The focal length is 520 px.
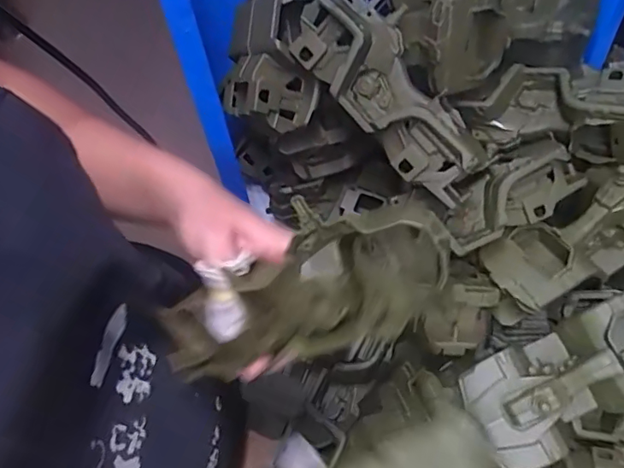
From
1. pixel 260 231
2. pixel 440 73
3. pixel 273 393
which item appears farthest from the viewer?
pixel 273 393

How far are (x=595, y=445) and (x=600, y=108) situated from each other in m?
0.266

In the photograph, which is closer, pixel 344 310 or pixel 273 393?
pixel 344 310

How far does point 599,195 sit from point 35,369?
1.326 ft

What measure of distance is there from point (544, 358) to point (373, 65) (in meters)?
0.266

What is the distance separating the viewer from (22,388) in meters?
0.205

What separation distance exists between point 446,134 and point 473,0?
112mm

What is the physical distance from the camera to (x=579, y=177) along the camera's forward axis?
42.9 cm

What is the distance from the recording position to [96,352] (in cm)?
26.0

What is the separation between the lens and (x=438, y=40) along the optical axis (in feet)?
1.288

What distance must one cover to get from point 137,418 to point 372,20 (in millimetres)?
312

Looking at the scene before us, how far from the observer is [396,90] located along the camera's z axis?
39.6cm

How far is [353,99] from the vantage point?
39.4 centimetres

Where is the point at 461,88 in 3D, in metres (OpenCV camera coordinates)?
(0.129, -0.125, 0.437)

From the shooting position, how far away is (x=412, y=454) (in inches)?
7.48

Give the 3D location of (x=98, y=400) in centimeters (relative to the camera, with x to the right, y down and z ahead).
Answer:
(-10.4, 8.2, 26.7)

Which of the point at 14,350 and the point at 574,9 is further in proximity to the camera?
the point at 574,9

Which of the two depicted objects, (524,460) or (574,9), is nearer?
(524,460)

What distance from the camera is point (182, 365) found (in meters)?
0.328

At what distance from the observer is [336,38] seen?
0.384m

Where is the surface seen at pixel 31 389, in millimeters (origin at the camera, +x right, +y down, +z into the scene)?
(-107, 60, 210)

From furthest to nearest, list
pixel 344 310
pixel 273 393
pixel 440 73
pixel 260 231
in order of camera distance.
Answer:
1. pixel 273 393
2. pixel 440 73
3. pixel 260 231
4. pixel 344 310

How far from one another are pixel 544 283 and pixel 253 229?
238mm
